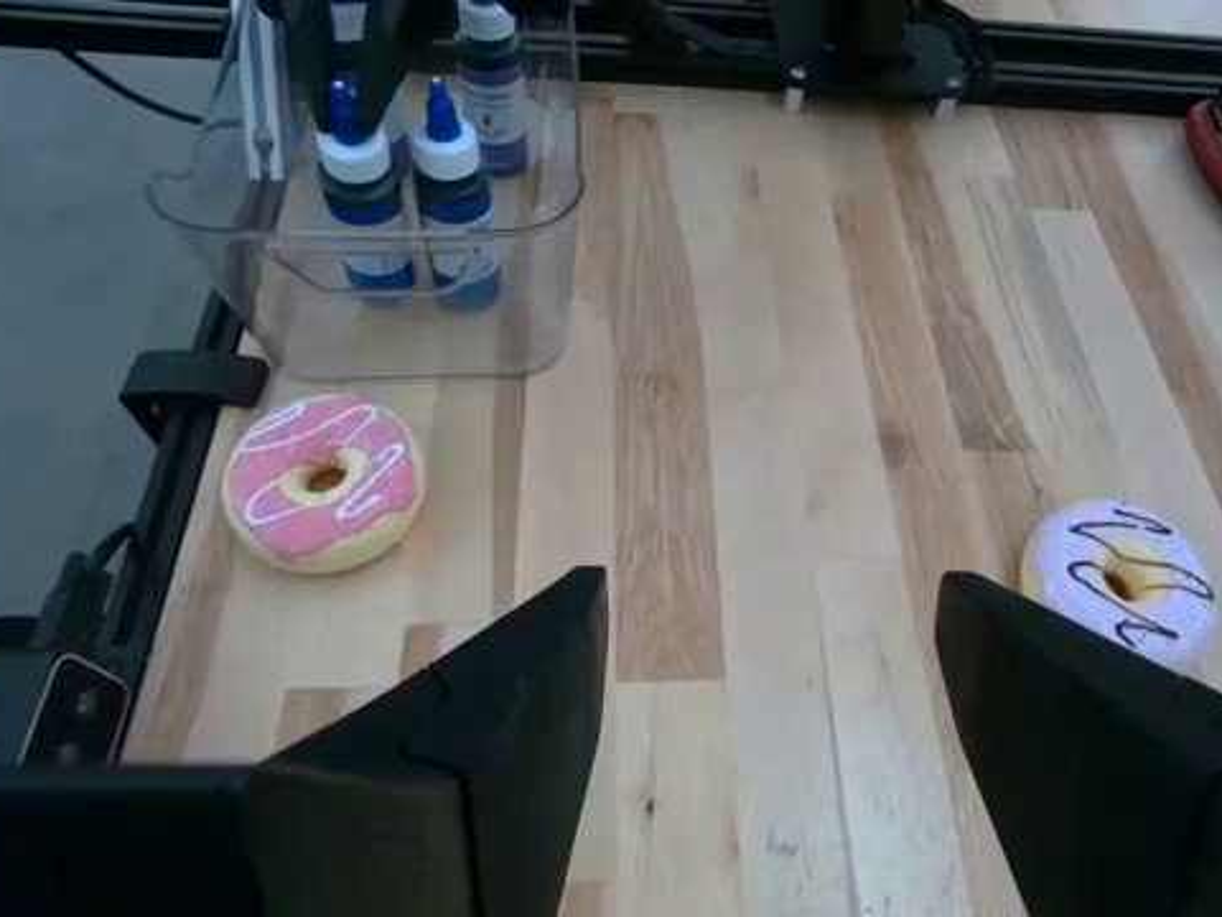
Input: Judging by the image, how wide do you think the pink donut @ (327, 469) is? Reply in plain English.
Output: About 8.0cm.
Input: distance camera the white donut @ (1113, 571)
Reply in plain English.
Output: Approximately 36.5cm.
